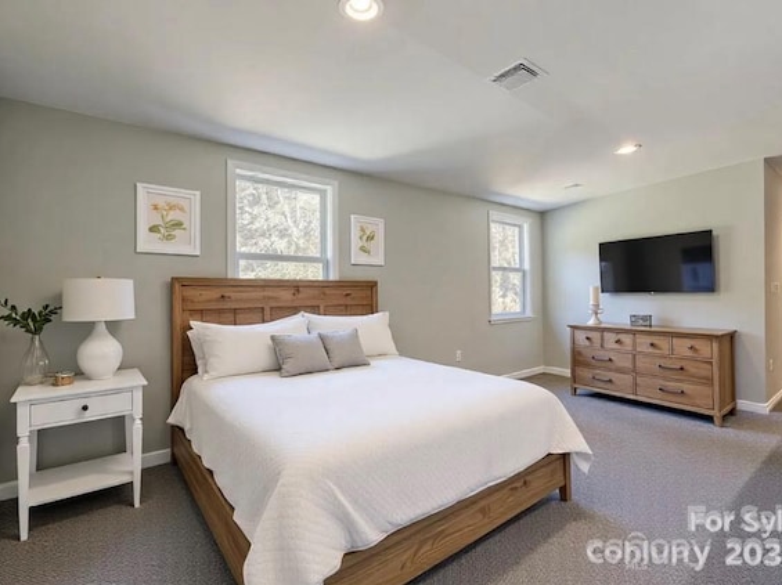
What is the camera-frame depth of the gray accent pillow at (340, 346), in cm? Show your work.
Edge pixels: (317, 333), (369, 363)
Actual size across the line of sight ≈ 43.8 cm
Size in the image = √((369 - 317)² + (363 - 333)²) = 60 px
Focal length ≈ 400 px
Distance = focal length × actual size / size in the image = 400 × 43.8 / 60 = 292.0 cm
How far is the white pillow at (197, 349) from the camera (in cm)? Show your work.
Edge pixels: (192, 329), (204, 374)
Actual size across the line of sight ≈ 31.7 cm
Size in the image = √((204 - 192)² + (374 - 329)²) = 47 px
Distance = focal length × actual size / size in the image = 400 × 31.7 / 47 = 269.8 cm
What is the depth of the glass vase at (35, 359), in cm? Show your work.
Edge pixels: (37, 334), (34, 385)
Actual size across the line of sight ≈ 28.6 cm
Size in the image = √((37 - 34)² + (385 - 334)²) = 51 px
Distance = focal length × actual size / size in the image = 400 × 28.6 / 51 = 224.3 cm
